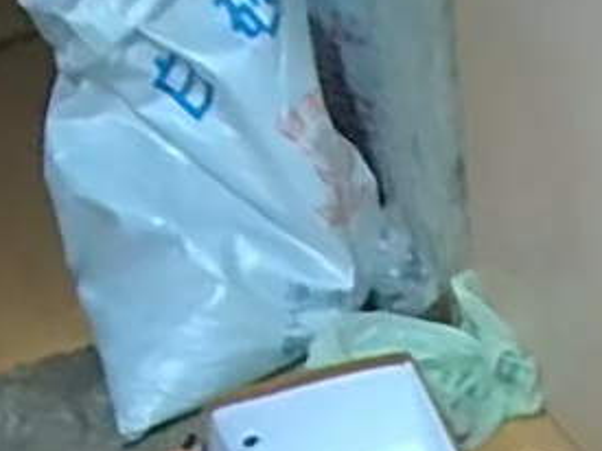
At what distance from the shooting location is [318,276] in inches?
55.79

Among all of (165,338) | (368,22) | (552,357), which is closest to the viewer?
(552,357)

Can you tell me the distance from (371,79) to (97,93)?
0.375 meters

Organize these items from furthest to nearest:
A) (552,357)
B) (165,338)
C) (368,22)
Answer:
(368,22), (165,338), (552,357)

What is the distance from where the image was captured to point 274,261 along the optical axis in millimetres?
1388

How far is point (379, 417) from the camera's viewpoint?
125.4 centimetres

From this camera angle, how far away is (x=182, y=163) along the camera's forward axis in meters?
1.407

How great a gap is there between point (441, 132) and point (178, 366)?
1.272 ft

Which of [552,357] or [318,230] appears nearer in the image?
[552,357]

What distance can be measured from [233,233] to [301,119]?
14.8cm

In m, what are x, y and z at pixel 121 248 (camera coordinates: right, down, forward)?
(-0.195, 0.025, 1.382)

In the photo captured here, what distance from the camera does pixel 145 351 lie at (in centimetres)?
133.9

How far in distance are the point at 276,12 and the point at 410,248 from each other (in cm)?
30.4

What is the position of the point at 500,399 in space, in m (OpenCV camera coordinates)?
(0.202, 0.176, 1.279)

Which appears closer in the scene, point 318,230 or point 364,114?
point 318,230

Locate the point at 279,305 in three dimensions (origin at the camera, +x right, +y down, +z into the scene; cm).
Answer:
(-2.4, 8.8, 140.5)

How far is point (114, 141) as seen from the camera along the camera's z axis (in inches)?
55.51

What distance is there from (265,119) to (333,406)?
1.058ft

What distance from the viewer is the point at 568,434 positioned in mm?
1222

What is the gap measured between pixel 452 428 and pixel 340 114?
499 mm

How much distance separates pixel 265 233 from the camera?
1410 mm

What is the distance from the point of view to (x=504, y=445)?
1228mm
